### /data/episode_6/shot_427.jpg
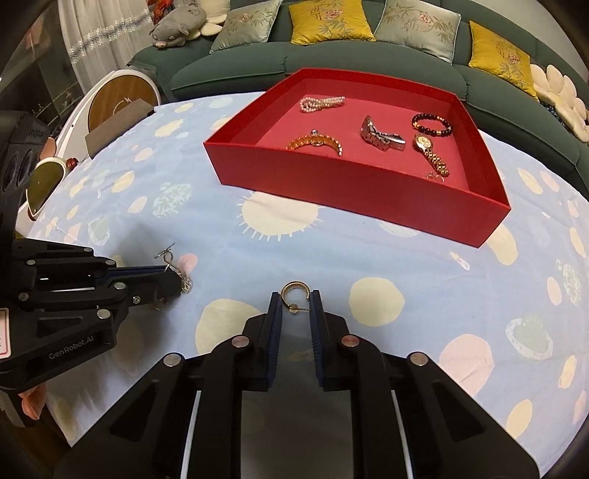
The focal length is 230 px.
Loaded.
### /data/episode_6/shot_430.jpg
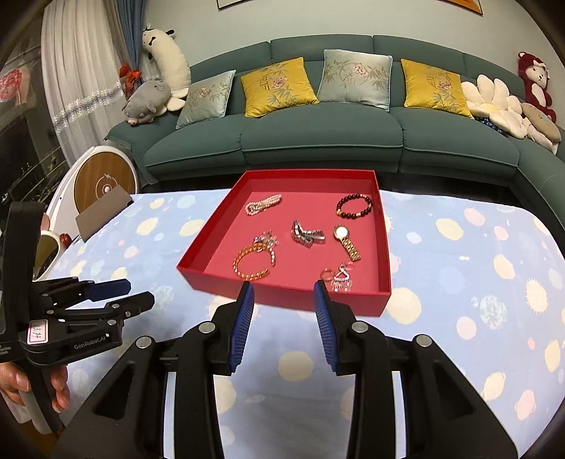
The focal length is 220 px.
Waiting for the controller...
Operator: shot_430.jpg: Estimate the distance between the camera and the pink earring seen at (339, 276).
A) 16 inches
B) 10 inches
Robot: B) 10 inches
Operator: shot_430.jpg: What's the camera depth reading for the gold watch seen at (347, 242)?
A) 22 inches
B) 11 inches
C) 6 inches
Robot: B) 11 inches
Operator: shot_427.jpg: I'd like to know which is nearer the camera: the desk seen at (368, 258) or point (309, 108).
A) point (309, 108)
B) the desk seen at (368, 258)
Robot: B) the desk seen at (368, 258)
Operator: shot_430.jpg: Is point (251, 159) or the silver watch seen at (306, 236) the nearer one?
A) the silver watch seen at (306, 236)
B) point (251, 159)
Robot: A) the silver watch seen at (306, 236)
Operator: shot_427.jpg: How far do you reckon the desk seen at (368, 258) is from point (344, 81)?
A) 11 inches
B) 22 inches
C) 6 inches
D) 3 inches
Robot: A) 11 inches
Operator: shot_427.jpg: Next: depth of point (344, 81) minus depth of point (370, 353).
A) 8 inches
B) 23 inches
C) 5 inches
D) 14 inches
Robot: A) 8 inches
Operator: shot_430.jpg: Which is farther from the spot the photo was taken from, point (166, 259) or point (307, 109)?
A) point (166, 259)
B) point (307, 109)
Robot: B) point (307, 109)
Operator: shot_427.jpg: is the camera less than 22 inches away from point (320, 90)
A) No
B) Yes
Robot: B) Yes
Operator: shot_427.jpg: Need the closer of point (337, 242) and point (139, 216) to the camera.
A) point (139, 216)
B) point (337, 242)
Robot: B) point (337, 242)
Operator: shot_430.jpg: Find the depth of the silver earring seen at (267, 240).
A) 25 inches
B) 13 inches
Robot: B) 13 inches
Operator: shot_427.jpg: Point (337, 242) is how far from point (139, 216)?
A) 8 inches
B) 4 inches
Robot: A) 8 inches
